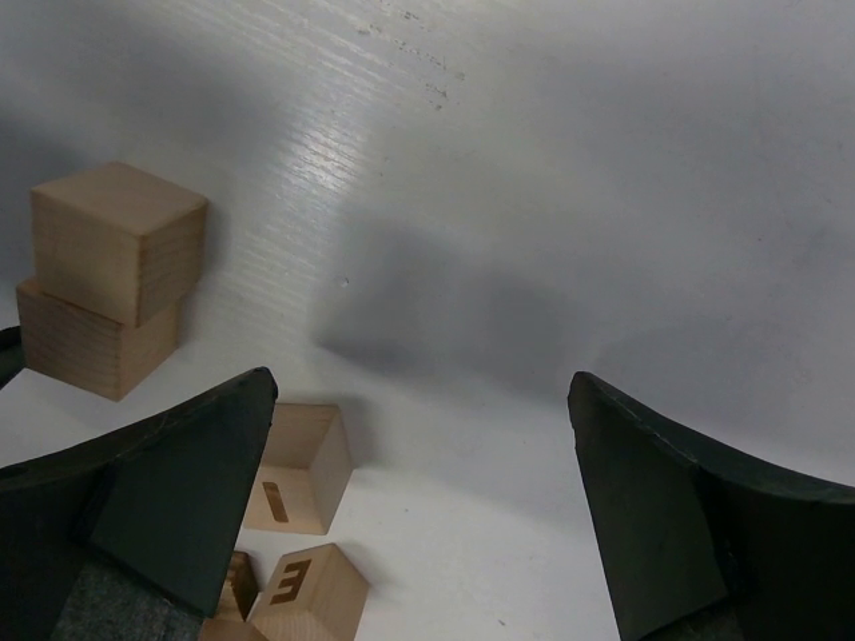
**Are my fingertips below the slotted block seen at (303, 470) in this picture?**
no

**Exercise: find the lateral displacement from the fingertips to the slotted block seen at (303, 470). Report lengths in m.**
left: 0.03 meters

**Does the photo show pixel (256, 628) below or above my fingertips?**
below

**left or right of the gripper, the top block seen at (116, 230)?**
left

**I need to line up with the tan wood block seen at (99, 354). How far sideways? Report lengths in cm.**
left: 9 centimeters

